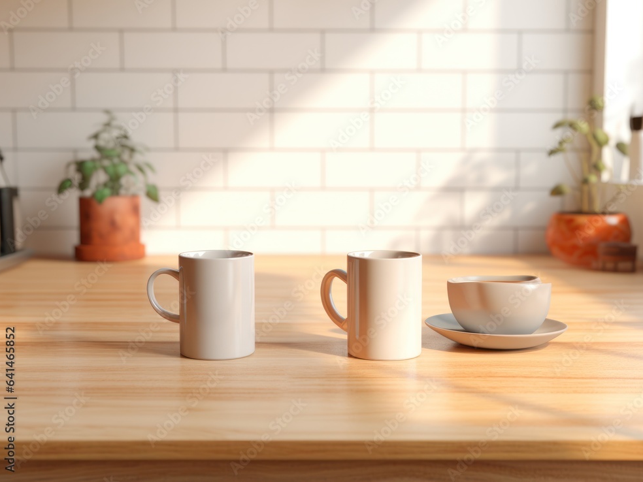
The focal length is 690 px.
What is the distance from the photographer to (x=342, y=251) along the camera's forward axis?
6.47ft

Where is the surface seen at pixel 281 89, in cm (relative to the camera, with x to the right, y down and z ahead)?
(-11, -42, 192)

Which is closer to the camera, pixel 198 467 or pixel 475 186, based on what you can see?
pixel 198 467

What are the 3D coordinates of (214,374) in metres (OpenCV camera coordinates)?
(-0.11, 0.14, 0.70)

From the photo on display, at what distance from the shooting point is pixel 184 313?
761 mm

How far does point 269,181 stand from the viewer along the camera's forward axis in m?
1.95

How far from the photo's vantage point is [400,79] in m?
1.92

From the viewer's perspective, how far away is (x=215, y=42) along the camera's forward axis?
6.22ft

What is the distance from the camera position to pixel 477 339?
31.3 inches

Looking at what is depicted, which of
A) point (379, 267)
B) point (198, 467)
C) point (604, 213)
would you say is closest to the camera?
point (198, 467)

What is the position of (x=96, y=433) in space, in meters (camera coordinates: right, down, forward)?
(-0.18, 0.15, 0.54)

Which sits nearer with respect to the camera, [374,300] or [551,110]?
[374,300]

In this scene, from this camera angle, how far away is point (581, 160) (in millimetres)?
1967

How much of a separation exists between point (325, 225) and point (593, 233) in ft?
2.35

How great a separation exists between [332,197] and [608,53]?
33.0 inches

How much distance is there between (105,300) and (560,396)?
82cm

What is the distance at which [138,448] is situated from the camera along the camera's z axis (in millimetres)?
528

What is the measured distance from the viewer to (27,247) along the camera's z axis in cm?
197

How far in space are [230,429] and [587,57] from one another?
68.4 inches

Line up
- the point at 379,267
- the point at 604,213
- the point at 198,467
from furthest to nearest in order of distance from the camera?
the point at 604,213 → the point at 379,267 → the point at 198,467

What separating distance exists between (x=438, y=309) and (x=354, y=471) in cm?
57

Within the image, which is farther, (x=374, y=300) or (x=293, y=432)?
(x=374, y=300)

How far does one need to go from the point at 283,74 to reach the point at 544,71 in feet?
2.40
